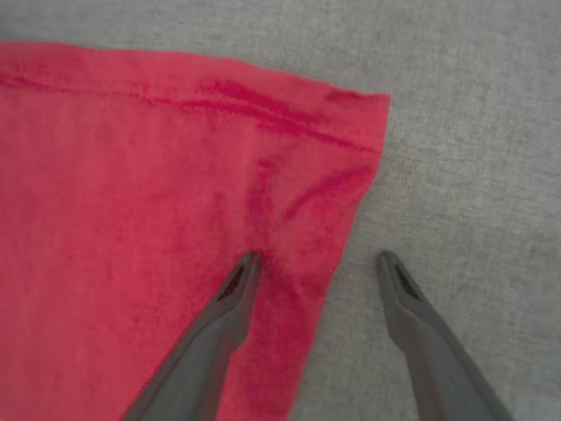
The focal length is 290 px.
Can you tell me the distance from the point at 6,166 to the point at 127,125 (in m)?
0.059

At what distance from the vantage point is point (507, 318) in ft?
0.333

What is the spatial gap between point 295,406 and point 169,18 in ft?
0.588

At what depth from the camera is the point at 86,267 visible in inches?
4.94

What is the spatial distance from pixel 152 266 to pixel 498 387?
14.2cm

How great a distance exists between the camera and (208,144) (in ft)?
0.388

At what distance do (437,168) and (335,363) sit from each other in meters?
0.087

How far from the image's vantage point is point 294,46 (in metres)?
0.127

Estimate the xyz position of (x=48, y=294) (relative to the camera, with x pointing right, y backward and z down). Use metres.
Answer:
(-0.094, -0.125, 0.034)

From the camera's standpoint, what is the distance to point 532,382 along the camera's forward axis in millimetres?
98

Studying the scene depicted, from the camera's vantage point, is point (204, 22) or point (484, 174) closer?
point (484, 174)

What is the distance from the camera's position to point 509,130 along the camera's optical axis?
11.0cm

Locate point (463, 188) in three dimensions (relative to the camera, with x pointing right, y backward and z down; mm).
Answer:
(73, -109, -9)

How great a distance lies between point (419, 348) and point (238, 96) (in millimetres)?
102

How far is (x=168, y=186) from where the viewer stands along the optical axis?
12.1 cm

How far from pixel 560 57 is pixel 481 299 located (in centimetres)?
10.9

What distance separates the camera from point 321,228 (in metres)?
0.111

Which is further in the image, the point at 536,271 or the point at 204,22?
the point at 204,22

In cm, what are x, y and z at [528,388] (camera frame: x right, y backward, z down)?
(9.4, -9.8, 6.8)

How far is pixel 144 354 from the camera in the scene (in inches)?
4.60
